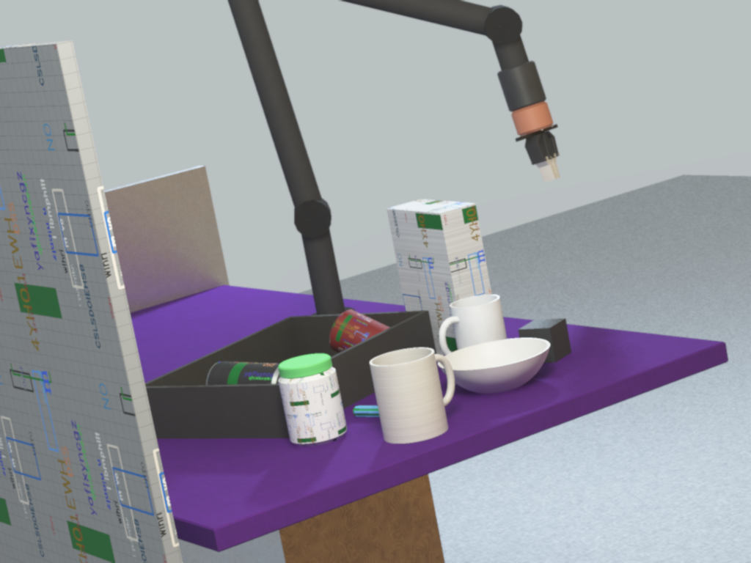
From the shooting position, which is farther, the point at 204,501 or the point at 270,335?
the point at 270,335

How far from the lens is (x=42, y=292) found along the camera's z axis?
102.39 inches

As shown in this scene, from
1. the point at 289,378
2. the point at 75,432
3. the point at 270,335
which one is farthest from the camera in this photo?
the point at 270,335

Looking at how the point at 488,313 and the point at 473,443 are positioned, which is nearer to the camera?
the point at 473,443

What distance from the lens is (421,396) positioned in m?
2.75

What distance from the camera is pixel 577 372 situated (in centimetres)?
296.1

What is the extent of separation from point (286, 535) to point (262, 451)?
1561 millimetres

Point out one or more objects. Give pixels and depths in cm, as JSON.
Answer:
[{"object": "box", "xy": [438, 258], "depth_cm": 314.8}, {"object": "mug", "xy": [411, 394], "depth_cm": 275.1}]

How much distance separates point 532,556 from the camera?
4.69m

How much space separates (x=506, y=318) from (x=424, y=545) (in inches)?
51.29

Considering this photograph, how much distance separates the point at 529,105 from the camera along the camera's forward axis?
345.0 centimetres

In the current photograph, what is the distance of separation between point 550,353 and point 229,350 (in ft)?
1.62

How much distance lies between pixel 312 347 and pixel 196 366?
247 millimetres

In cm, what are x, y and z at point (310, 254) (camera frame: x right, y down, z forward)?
(-10.5, -4.5, 347.4)

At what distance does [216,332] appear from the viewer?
146.06 inches

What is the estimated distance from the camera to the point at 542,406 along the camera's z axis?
2.82 meters

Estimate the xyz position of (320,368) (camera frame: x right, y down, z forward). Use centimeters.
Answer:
(-7.2, 11.4, 282.2)

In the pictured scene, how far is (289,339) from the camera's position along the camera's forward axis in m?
3.32
